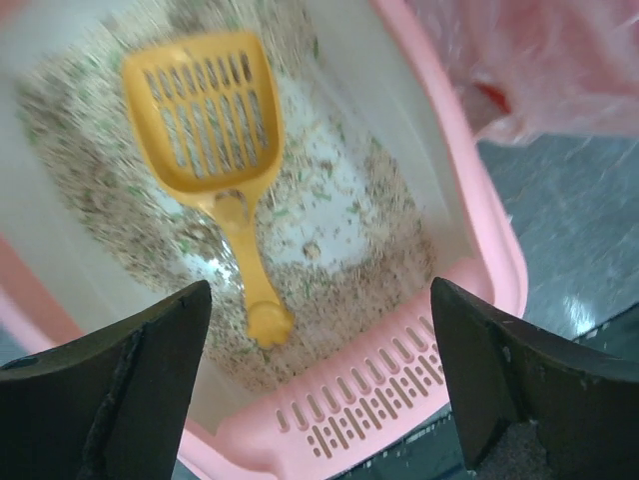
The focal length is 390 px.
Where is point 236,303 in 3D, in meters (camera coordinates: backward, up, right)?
(-0.335, -0.053, -0.077)

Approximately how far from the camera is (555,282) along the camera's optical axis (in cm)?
38.0

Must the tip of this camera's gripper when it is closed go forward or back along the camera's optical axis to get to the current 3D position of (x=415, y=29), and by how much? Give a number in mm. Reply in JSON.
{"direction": "forward", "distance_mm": 34}

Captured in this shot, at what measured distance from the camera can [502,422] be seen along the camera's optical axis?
0.090m

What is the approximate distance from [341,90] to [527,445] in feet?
0.947

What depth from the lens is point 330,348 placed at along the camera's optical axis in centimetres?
35.5

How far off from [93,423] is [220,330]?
0.270 meters

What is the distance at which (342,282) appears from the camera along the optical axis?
345mm

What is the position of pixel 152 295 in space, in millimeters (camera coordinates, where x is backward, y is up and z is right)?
(-323, -45, -144)

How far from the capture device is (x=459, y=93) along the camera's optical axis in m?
0.228

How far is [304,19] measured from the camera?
0.298m

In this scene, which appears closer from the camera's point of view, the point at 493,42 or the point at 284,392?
the point at 493,42

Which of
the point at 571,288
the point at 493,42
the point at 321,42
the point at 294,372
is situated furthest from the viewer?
the point at 571,288

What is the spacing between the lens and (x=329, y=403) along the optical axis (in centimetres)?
26.4

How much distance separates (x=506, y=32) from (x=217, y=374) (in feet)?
1.051

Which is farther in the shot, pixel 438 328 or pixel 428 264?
pixel 428 264

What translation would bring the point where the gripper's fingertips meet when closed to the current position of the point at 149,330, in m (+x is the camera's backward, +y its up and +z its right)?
(0.052, -0.003, -0.042)

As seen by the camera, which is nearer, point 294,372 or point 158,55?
point 158,55

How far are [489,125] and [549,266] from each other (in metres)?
0.212

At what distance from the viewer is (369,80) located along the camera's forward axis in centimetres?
30.3

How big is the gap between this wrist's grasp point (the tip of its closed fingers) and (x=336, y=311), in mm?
204

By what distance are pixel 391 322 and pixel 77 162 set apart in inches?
10.10

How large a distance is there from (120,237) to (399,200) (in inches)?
9.03

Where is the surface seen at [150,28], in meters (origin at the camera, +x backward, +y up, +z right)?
(-0.268, 0.147, -0.121)

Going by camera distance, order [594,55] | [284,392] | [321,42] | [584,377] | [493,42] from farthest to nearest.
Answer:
[321,42]
[284,392]
[493,42]
[594,55]
[584,377]

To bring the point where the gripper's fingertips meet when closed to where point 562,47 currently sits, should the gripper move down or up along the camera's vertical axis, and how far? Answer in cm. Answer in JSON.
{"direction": "up", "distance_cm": 9.1}

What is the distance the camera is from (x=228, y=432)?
0.255 m
